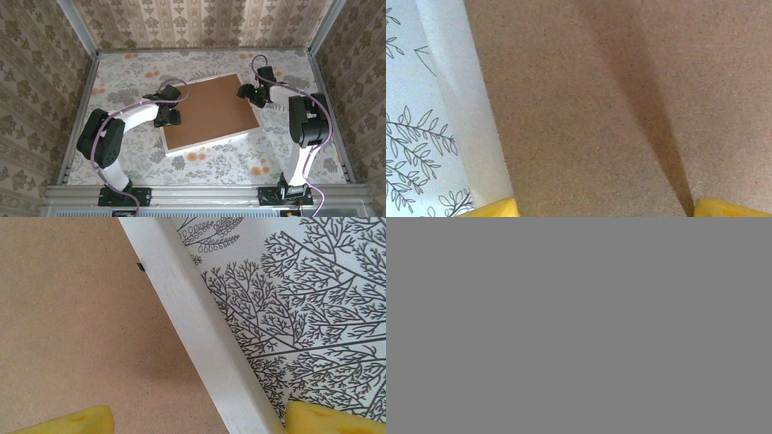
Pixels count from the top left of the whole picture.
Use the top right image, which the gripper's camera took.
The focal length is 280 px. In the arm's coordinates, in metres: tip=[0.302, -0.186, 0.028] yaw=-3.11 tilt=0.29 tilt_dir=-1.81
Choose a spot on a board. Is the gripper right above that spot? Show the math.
Board: pixel (661, 47)
Where the gripper would land: (610, 202)
Error right in the picture ≈ 0.017 m
Error up in the picture ≈ 0.054 m
Picture right, in the arm's axes = (cos(yaw), sin(yaw)) = (cos(-3.11), sin(-3.11)) = (-1.000, -0.032)
Picture up, in the arm's axes = (-sin(yaw), cos(yaw)) = (0.032, -1.000)
Move = error right × picture right + error up × picture up = 0.017 × (-1.000, -0.032) + 0.054 × (0.032, -1.000) = (-0.015, -0.055) m
Target = tip + move = (0.302, -0.186) + (-0.015, -0.055) = (0.287, -0.241) m
Distance to move = √((-0.015)² + (-0.055)²) = 0.057 m
Lined up (within 0.02 m)? 0.057 ≥ 0.02, so no
